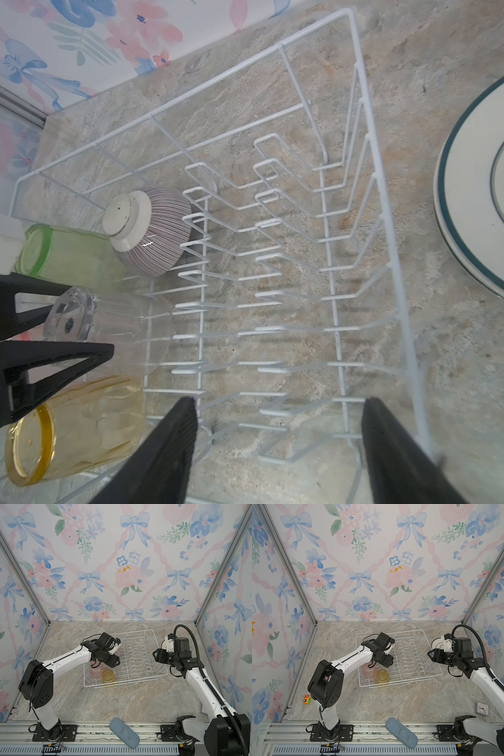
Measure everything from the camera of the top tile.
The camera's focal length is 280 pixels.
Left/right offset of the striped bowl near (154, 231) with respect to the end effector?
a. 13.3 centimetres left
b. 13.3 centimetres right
a. 13.3 centimetres left

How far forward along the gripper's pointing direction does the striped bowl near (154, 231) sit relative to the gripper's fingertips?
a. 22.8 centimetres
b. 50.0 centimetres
a. 22.8 centimetres

